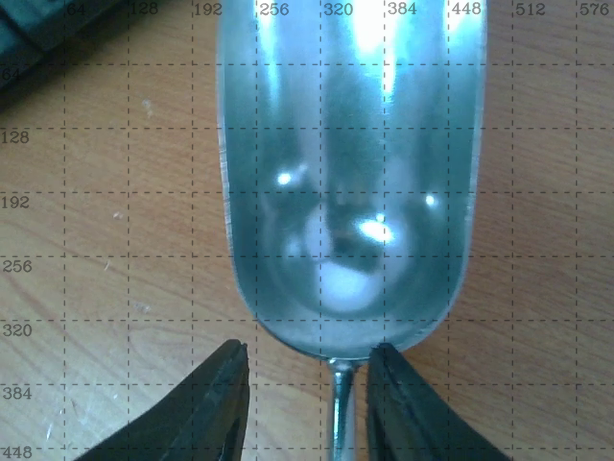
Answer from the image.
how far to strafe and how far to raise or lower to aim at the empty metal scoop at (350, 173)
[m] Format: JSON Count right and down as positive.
{"right_m": 0.012, "down_m": -0.037}
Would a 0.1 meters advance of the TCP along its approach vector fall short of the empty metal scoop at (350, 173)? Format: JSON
{"result": false}
